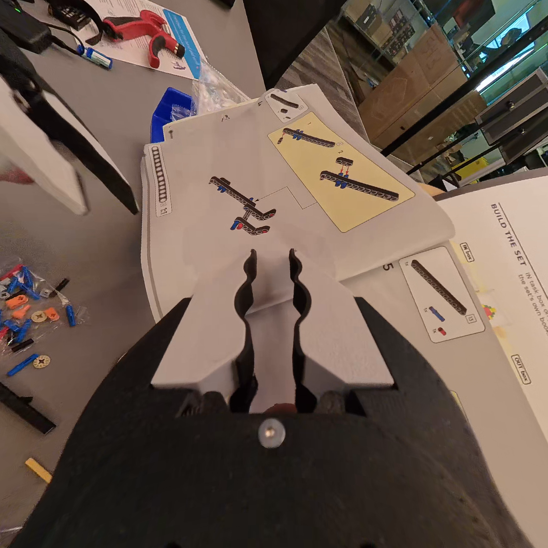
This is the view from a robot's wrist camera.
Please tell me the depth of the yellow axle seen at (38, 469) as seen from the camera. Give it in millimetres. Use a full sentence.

The distance between the lens and the yellow axle seen at (38, 469) is 219 millimetres.

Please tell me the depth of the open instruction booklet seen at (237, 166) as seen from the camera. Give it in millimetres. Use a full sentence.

The distance between the lens and the open instruction booklet seen at (237, 166) is 219 millimetres.

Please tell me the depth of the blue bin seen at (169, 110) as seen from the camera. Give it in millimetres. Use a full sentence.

The distance between the lens and the blue bin seen at (169, 110) is 360 millimetres.

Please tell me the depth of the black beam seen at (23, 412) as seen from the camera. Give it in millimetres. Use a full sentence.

The distance between the lens and the black beam seen at (23, 412) is 220 millimetres.

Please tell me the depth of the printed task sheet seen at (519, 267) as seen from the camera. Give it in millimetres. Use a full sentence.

The distance between the lens and the printed task sheet seen at (519, 267) is 145 millimetres.

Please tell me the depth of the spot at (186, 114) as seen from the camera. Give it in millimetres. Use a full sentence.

The distance between the lens and the spot at (186, 114) is 353 millimetres.

